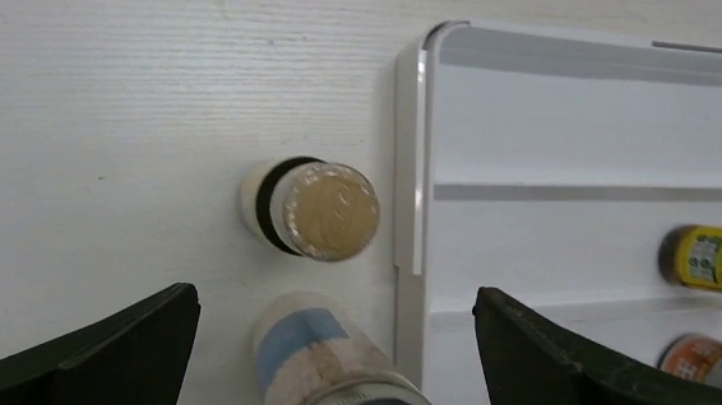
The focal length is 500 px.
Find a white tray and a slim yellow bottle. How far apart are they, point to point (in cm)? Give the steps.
White tray: pixel (555, 148), depth ≈ 31.6 cm
Slim yellow bottle: pixel (716, 259), depth ≈ 30.7 cm
Gap in the image plane ≈ 11.9 cm
Depth gap = 31.6 − 30.7 = 0.9 cm
Total distance = √(gap in the image plane² + depth gap²) = √(11.9² + 0.9²) = 11.9 cm
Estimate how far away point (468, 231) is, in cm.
30.6
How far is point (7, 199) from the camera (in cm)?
25.0
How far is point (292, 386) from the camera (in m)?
0.176
